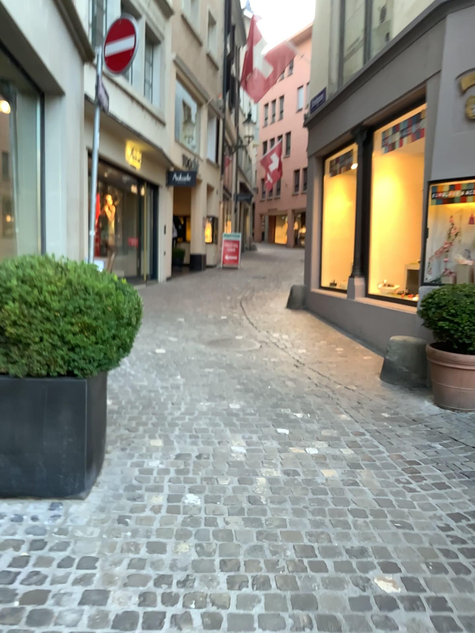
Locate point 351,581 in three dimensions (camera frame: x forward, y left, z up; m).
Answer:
(2.05, -0.44, -1.05)

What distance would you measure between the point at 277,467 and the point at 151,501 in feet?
2.59

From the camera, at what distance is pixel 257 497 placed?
2652mm

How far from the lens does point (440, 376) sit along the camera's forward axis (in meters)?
4.22

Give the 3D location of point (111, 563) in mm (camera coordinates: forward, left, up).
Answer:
(2068, 488, -991)

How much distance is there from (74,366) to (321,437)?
1.79 m

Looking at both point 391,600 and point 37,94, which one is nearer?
point 391,600

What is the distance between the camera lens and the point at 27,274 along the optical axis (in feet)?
8.14

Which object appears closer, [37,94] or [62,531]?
[62,531]

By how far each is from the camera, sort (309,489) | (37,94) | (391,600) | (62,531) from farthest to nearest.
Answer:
(37,94), (309,489), (62,531), (391,600)

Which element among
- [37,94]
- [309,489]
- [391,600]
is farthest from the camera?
[37,94]

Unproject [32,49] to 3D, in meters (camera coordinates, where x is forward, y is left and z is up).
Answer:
(3.80, 1.46, 1.86)

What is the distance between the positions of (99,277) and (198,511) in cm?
124

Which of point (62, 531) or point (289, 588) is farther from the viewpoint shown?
point (62, 531)

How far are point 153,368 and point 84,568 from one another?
114 inches

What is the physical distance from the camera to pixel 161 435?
3.39 meters

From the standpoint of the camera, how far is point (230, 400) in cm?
416

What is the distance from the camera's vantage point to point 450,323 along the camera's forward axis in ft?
13.4

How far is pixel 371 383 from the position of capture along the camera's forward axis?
4809mm

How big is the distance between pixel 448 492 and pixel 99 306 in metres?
2.06

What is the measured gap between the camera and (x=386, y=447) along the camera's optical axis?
3.41 metres

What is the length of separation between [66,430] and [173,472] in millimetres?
655

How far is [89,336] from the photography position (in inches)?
96.4
